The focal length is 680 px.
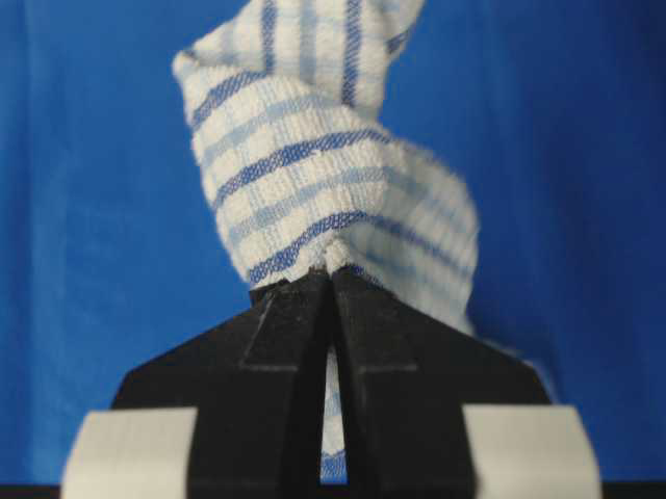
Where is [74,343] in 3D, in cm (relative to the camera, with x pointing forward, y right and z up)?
(35.2, -13.2, -4.4)

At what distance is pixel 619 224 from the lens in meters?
0.404

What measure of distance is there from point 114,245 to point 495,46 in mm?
260

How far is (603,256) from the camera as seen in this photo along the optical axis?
0.397 metres

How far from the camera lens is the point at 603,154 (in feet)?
1.364

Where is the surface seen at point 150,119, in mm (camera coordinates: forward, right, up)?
(389, -103, 81)

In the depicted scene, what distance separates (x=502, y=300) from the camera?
0.382m

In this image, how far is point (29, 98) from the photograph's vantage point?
387 millimetres

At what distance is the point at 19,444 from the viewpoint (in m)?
0.335

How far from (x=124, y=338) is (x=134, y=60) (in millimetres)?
164

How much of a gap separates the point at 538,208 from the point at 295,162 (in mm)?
270

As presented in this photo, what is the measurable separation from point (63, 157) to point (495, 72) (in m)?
0.262

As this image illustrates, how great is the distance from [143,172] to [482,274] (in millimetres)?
201

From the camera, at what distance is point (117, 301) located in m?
0.360

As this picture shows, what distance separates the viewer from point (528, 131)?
414 mm

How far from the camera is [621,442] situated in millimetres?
363

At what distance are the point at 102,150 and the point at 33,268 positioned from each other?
7.6 centimetres

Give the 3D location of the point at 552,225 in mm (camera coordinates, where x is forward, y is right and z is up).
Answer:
(399, 132, 20)
